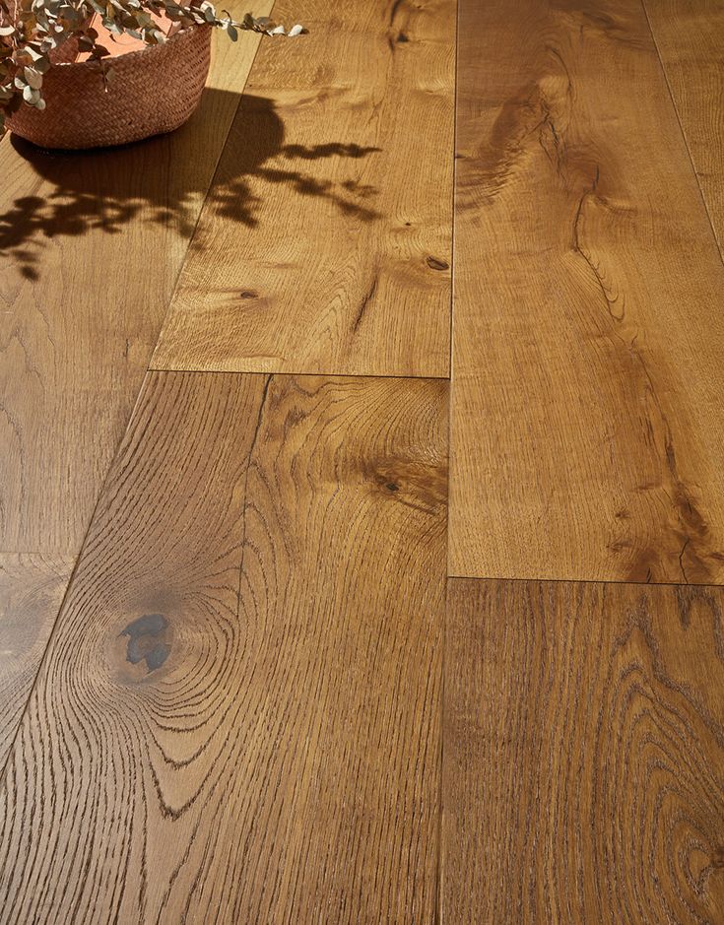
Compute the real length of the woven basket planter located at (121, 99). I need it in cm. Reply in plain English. It measures roughly 22 cm.
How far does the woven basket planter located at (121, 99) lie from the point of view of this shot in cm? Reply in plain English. Roughly 173 cm from the viewpoint.
